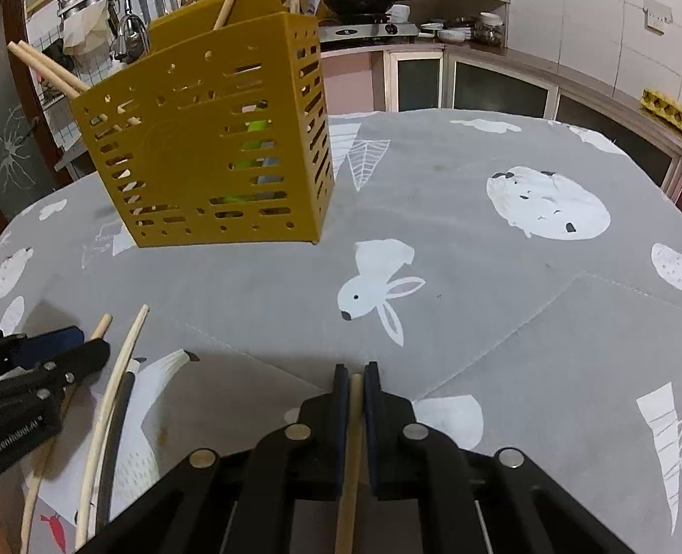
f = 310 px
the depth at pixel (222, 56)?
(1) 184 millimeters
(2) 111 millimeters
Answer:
2
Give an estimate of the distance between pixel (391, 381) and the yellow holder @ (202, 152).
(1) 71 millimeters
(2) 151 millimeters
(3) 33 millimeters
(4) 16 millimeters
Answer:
2
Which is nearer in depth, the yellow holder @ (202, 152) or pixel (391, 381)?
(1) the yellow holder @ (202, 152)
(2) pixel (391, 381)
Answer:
2
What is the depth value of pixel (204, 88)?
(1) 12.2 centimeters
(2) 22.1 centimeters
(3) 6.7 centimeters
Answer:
1
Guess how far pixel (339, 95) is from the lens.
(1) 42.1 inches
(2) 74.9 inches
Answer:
1
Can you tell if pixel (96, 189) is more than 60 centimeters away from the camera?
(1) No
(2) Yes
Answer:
1
